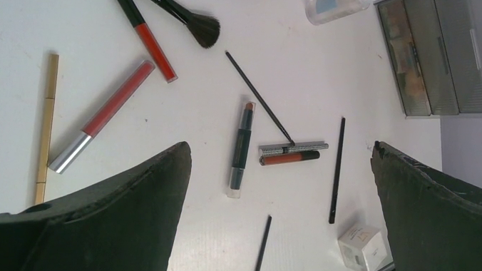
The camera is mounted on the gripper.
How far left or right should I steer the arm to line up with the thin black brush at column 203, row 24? 0.091m to the left.
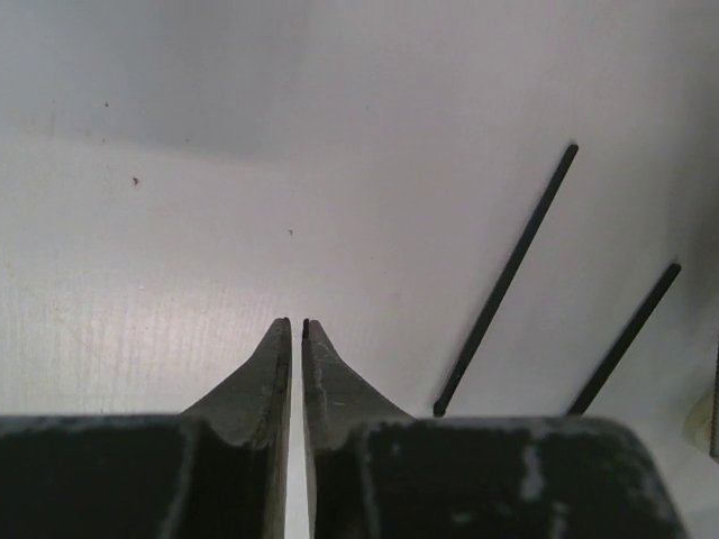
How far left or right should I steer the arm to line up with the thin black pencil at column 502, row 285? 0.110m to the right.
